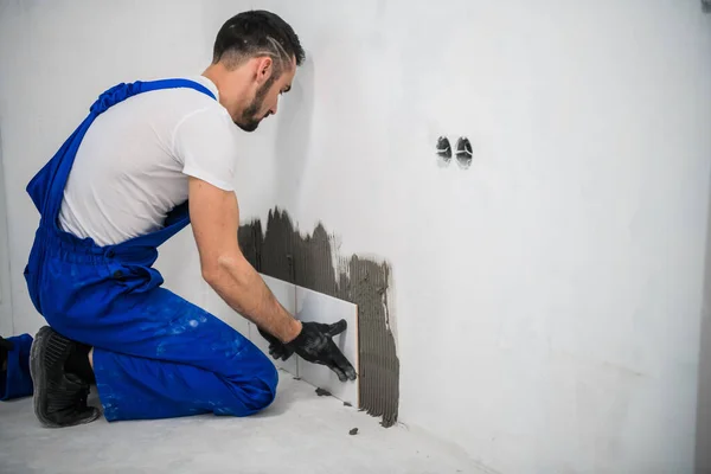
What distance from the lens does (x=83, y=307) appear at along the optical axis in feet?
6.11

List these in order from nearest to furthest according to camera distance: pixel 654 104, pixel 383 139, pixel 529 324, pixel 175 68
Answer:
pixel 654 104 → pixel 529 324 → pixel 383 139 → pixel 175 68

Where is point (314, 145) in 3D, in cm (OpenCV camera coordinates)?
(-13, -28, 211)

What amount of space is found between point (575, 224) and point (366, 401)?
91 centimetres

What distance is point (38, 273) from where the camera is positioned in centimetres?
194

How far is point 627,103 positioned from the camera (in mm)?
1222

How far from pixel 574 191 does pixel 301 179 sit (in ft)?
3.47

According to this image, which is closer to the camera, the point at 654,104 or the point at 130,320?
the point at 654,104

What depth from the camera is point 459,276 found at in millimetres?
1632

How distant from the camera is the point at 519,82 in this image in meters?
1.41

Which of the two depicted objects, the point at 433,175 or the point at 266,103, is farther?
the point at 266,103

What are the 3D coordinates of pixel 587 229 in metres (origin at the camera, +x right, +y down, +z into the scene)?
(0.45, -0.01, 1.32)

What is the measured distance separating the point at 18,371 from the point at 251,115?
107 cm

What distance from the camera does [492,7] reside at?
4.78ft

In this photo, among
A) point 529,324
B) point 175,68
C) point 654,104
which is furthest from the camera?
point 175,68

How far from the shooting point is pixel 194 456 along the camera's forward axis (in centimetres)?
171

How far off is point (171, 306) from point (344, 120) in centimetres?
73

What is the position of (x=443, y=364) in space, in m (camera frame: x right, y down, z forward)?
(0.22, 0.32, 1.71)

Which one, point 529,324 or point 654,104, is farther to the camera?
point 529,324

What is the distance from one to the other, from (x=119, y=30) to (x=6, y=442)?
1.45 metres

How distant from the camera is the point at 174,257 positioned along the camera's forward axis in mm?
2578

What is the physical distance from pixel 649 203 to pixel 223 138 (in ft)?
3.34

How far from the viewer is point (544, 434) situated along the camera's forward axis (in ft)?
4.78
